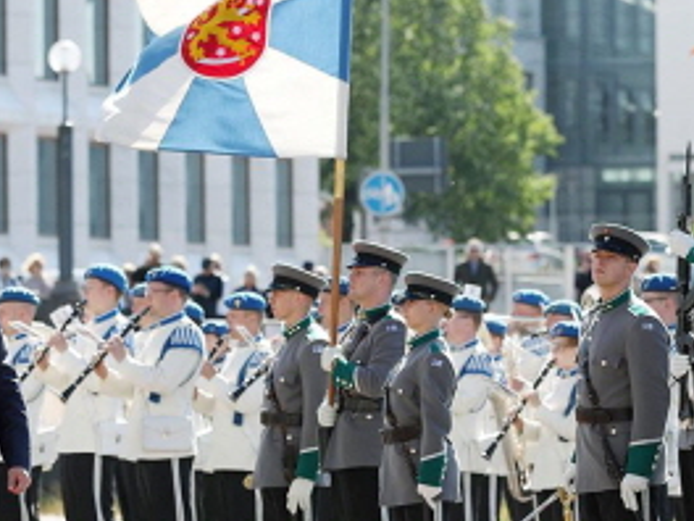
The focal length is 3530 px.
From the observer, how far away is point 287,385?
18.5 m

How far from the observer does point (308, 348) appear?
18.4 m

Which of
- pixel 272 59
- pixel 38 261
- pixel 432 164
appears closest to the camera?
pixel 272 59

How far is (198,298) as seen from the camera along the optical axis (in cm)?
3998

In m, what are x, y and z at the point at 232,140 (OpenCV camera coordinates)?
(-0.59, -0.62, 18.25)

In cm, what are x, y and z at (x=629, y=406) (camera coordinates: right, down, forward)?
(130, 67, 1621)

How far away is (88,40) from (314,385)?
5303 centimetres

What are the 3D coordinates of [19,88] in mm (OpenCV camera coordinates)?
(-6395, -3365, 69416)

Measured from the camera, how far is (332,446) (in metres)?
17.4

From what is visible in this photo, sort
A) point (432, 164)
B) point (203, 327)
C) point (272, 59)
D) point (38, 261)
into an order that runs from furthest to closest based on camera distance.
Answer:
point (432, 164) > point (38, 261) > point (203, 327) > point (272, 59)

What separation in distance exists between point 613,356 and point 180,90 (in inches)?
131

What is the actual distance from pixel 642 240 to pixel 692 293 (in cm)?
54

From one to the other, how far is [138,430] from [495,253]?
127 ft

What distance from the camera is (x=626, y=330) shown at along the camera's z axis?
16176mm

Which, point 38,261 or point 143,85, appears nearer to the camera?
point 143,85

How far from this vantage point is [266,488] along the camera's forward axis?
18671 millimetres

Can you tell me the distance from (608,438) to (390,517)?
5.02 feet

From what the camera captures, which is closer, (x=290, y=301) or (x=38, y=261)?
(x=290, y=301)

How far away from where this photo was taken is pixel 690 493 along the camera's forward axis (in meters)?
15.7

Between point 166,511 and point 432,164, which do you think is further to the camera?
point 432,164

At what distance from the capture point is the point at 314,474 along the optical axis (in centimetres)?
1754

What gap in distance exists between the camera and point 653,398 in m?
16.0

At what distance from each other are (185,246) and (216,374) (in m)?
53.6
